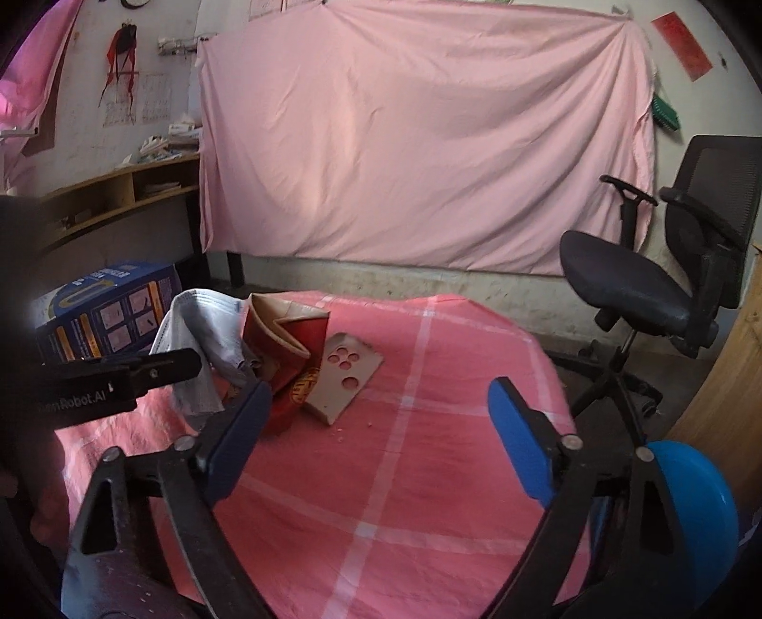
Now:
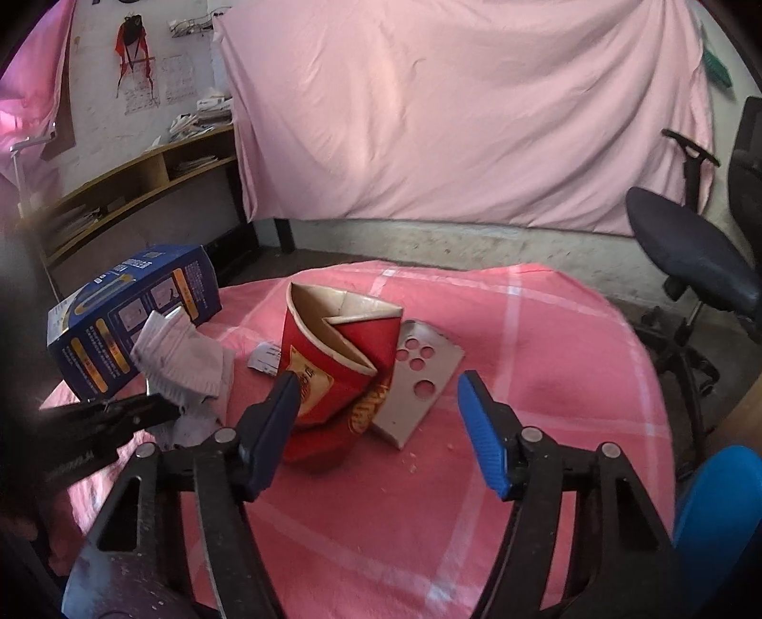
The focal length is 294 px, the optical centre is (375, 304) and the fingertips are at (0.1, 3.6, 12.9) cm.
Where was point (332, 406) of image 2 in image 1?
[278, 383]
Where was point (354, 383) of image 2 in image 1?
[294, 365]
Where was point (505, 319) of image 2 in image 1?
[418, 334]
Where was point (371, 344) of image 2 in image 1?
[307, 337]
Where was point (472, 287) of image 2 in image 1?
[392, 311]
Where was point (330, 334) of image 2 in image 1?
[278, 330]
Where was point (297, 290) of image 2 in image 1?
[256, 299]
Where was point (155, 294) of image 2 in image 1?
[132, 300]
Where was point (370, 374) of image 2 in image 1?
[306, 357]
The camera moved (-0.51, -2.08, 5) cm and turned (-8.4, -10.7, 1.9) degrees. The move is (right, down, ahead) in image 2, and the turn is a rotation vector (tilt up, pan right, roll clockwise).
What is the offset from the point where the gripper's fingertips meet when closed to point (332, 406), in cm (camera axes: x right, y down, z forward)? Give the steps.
Same point in image 1: (278, 383)
Lens distortion: small
Corrected for the turn = (278, 383) rotated by (8.4, 10.7, -1.9) degrees = (340, 338)
Parallax in y = 338 - 406 = -68 px
Pixels from centre = 338 - 304 = 34 px
Depth = (focal length * move down - pixels from centre * move ahead) / parallax = (294 * (-2.08) - 34 * 5) / (-68) = (-611.52 - 170) / (-68) = -781.52 / (-68) = 11.5 cm
Right of the camera: about -1.8 cm
Down from the camera: about 4.2 cm
Offset = (right, down, depth) - fingertips = (-1.8, 4.2, 11.5) - (0.1, 3.6, 12.9) = (-1.9, 0.6, -1.4) cm
Is that point where the fingertips would close? yes
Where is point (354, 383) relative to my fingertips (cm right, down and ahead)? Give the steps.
Same point in image 1: (294, 365)
Lens distortion: small
Corrected for the turn = (294, 365) rotated by (8.4, 10.7, -1.9) degrees = (353, 321)
Parallax in y = 321 - 383 = -62 px
Pixels from centre = 321 - 304 = 17 px
Depth = (focal length * move down - pixels from centre * move ahead) / parallax = (294 * (-2.08) - 17 * 5) / (-62) = (-611.52 - 85) / (-62) = -696.52 / (-62) = 11.2 cm
Right of the camera = (x - centre x) * depth / focal length = (354 - 375) * 11.2 / 294 = -0.8 cm
Down from the camera = (y - centre y) * depth / focal length = (383 - 304) * 11.2 / 294 = 3.0 cm
Offset = (right, down, depth) - fingertips = (-0.8, 3.0, 11.2) - (0.1, 3.6, 12.9) = (-0.9, -0.6, -1.7) cm
Is that point where the fingertips would close? yes
